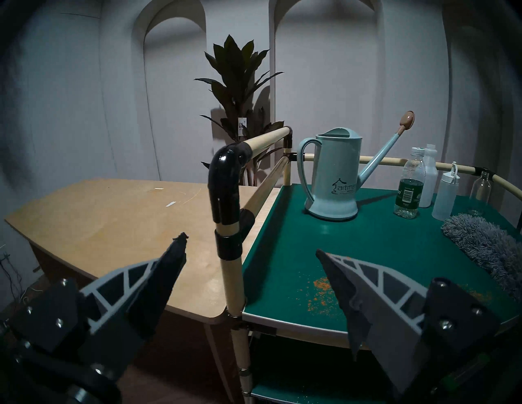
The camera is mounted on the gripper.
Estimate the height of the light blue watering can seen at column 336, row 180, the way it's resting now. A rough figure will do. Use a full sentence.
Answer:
The light blue watering can seen at column 336, row 180 stands 8 inches high.
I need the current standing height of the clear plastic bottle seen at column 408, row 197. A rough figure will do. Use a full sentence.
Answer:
The clear plastic bottle seen at column 408, row 197 rises 6 inches from the work surface.
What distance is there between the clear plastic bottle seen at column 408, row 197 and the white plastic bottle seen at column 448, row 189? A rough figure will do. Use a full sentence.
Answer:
Taking depth into account, the clear plastic bottle seen at column 408, row 197 and the white plastic bottle seen at column 448, row 189 are 5 inches apart.
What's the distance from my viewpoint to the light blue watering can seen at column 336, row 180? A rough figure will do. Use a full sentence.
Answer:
The light blue watering can seen at column 336, row 180 appears at a camera distance of 18 inches.
